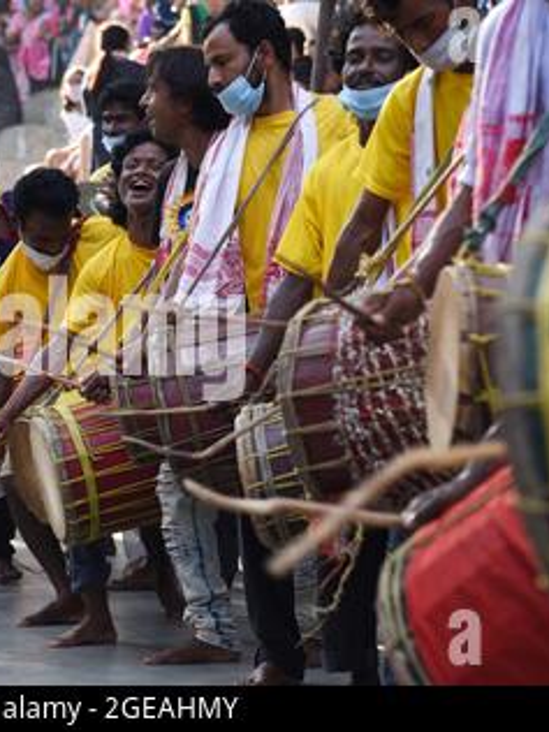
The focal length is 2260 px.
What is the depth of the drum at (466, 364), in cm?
388.7
